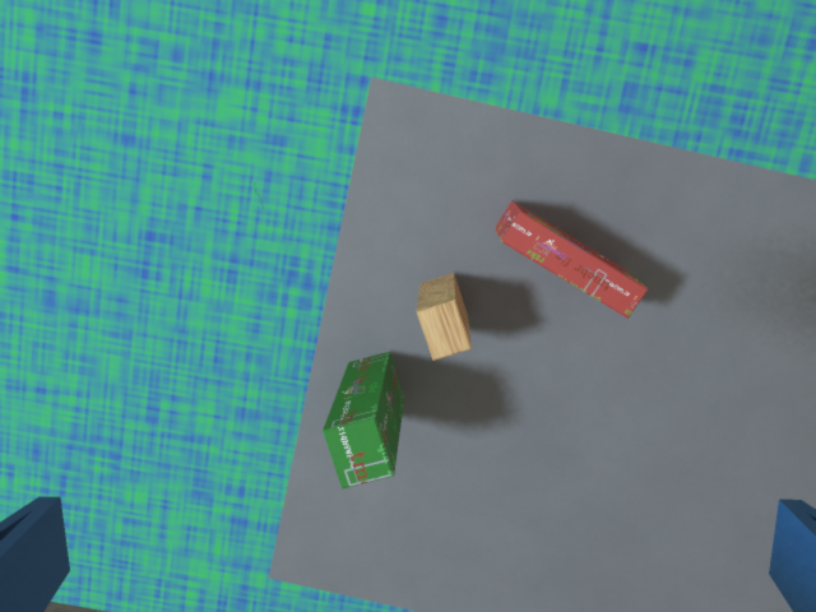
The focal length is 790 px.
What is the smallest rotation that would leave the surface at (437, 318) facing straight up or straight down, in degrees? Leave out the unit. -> 0
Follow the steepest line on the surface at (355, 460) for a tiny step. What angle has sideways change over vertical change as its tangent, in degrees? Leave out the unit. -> 90
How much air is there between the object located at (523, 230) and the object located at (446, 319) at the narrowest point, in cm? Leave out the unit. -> 3.4
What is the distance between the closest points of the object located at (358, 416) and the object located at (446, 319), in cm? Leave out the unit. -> 3.0
